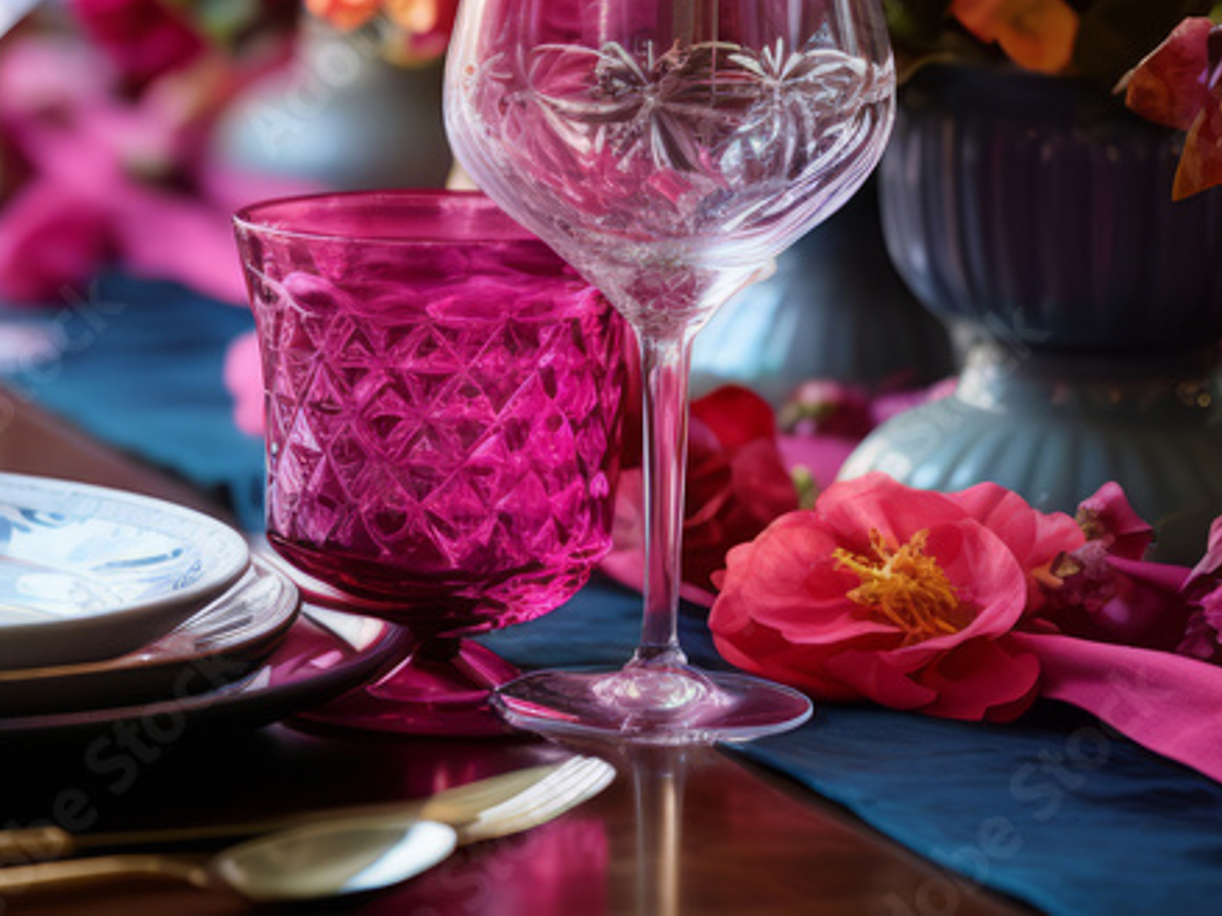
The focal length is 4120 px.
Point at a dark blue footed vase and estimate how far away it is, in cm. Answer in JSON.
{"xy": [1081, 304], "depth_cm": 96.6}
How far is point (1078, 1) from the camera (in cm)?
95.2
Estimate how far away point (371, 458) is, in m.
0.88
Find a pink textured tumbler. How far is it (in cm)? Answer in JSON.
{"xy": [432, 427], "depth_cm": 88.0}
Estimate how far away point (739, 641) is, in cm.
90.3
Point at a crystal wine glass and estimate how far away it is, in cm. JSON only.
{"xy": [666, 204], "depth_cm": 84.5}
